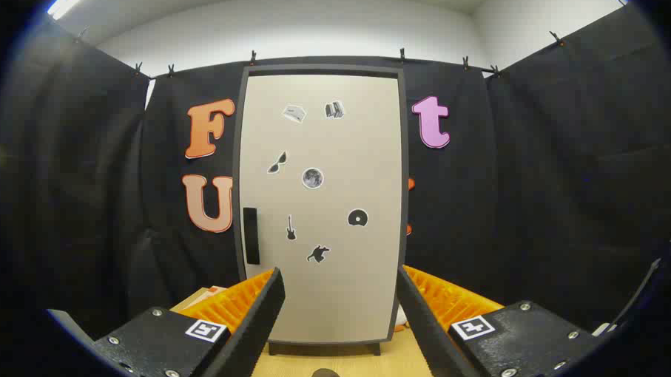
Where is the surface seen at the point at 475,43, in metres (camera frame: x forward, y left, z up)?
(1.121, -0.936, 1.086)

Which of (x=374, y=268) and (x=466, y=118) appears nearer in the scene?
(x=374, y=268)

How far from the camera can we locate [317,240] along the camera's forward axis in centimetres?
45.9

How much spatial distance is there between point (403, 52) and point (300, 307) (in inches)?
51.86

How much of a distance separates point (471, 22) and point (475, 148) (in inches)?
47.73

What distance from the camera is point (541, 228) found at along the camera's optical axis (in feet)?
2.600

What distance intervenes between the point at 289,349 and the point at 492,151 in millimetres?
1267

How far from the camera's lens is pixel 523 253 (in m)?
0.856

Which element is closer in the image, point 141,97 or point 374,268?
point 374,268

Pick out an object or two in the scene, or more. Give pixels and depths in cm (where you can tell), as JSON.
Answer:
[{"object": "dark recessed handle", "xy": [251, 236], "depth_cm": 43.6}, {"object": "shoe cabinet", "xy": [321, 205], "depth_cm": 45.7}, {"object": "wooden floor", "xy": [376, 375]}]

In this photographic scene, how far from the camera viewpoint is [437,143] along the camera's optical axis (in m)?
1.027

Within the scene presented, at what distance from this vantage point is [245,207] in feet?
1.437

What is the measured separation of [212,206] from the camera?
3.171ft

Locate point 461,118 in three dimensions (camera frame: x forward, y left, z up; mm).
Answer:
(1018, -612, 379)

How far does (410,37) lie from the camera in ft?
3.626

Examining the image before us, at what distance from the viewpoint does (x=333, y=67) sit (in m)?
0.445

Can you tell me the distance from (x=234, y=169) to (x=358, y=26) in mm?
1256
